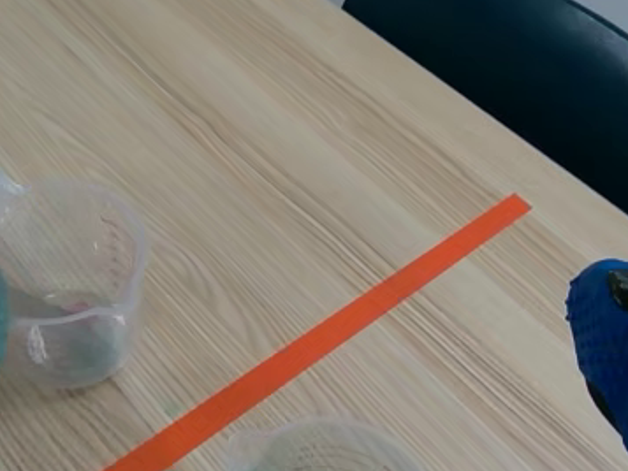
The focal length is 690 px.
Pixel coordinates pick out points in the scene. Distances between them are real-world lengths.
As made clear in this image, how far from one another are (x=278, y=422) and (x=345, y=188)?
0.199 m

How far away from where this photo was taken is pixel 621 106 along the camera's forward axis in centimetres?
56.5

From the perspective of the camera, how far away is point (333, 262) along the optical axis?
47.6 cm

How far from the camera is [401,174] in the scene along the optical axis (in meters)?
0.543

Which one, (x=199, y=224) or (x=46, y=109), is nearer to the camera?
(x=199, y=224)

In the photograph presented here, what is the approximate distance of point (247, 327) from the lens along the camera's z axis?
43.4 cm

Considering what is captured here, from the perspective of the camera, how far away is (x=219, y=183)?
51.3 cm

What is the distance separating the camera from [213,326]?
0.432m

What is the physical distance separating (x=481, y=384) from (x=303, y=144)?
23.6 centimetres

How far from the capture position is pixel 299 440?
0.310 meters

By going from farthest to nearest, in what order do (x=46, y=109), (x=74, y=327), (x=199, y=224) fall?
1. (x=46, y=109)
2. (x=199, y=224)
3. (x=74, y=327)

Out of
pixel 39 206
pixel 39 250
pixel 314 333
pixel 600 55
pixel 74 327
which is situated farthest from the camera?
pixel 600 55

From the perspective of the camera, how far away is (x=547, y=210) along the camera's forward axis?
1.756ft

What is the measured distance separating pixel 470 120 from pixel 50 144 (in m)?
0.341

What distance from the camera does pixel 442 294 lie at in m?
0.468

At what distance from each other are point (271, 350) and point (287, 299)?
0.041 metres

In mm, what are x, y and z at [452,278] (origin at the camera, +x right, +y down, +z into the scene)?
(97, 30, 478)

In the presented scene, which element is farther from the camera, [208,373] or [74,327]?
[208,373]

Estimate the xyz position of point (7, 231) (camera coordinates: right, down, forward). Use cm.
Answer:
(-16.5, -0.2, 38.0)

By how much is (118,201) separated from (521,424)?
0.270 m

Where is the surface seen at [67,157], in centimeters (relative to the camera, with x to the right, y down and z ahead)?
(-17.9, -5.7, 51.3)

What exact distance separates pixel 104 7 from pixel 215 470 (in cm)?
44.9

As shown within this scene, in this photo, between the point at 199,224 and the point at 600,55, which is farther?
the point at 600,55
